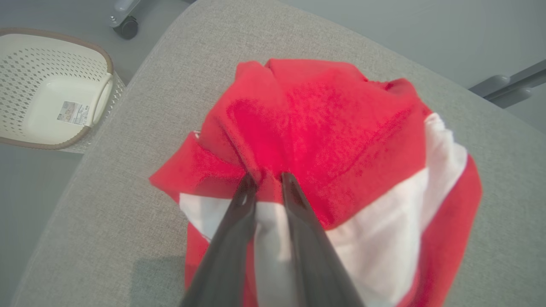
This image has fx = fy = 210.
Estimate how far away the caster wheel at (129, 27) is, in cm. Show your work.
Physical size: about 6.3 cm
Edge pixels: (119, 36), (137, 21)
Apparent size = sqrt((137 - 119)^2 + (36 - 21)^2) = 23 px
Depth = focal length * physical size / apparent size = 210 * 6.3 / 23 = 57.5 cm
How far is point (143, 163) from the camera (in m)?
0.175
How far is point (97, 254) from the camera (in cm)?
15.6
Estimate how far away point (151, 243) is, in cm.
16.4
